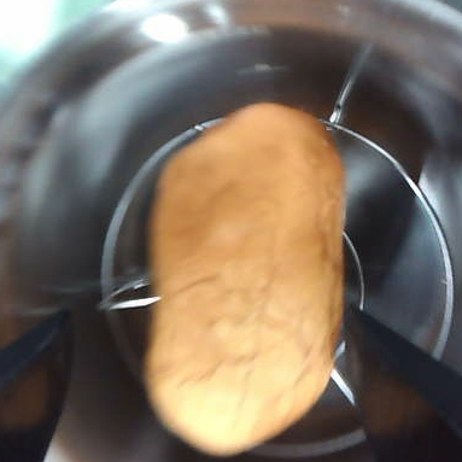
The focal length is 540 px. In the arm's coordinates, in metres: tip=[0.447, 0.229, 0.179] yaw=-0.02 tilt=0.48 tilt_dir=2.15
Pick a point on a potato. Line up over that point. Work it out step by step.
Potato: at (245, 278)
Where the gripper would land: (219, 319)
Gap right in the picture: about 0.006 m
Gap up in the picture: about 0.010 m
Picture right, in the arm's axes = (cos(yaw), sin(yaw)) = (cos(-0.02), sin(-0.02)) = (1.000, -0.020)
Picture up, in the arm's axes = (-sin(yaw), cos(yaw)) = (0.020, 1.000)
Move = gap right * picture right + gap up * picture up = 0.006 * (1.000, -0.020) + 0.010 * (0.020, 1.000) = (0.006, 0.010) m
New position = tip + move = (0.447, 0.229) + (0.006, 0.010) = (0.453, 0.239) m
Length of the move = sqrt(0.006^2 + 0.010^2) = 0.012 m
Already lined up (within 0.02 m)? 0.012 < 0.02, so yes
